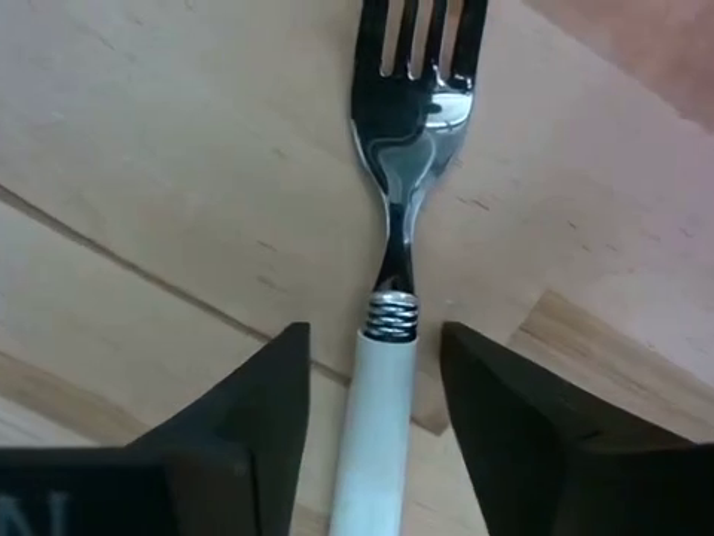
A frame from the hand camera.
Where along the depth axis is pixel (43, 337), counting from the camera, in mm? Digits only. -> 103
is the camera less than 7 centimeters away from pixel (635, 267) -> no
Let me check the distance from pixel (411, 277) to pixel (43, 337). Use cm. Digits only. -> 8.1
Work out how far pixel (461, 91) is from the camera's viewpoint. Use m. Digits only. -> 0.090
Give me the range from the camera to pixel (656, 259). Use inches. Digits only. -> 4.1
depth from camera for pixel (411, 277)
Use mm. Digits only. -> 99
